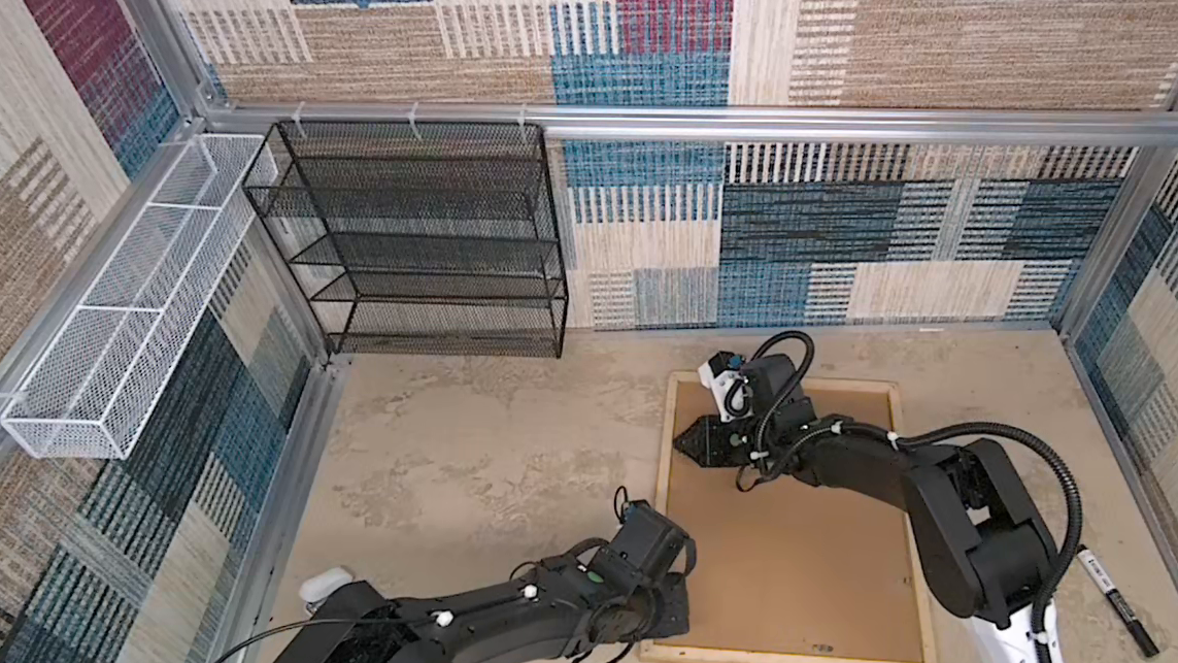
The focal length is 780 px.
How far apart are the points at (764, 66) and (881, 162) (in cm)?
22.4
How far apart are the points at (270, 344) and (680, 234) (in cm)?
62.0
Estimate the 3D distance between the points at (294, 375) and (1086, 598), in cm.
115.0
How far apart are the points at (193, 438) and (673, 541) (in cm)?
61.4
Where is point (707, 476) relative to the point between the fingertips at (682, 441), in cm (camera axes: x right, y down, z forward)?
3.0, 4.1, -8.1
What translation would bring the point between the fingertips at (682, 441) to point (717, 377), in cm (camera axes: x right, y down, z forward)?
4.4, -8.5, -6.5
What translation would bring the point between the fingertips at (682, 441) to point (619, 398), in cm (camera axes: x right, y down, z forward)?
-9.1, -6.1, 8.1
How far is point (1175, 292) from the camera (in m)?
1.023
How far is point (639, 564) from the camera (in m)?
0.722
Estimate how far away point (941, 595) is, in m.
0.662
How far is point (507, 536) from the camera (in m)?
1.009
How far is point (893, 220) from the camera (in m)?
1.134
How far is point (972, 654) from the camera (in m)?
0.909
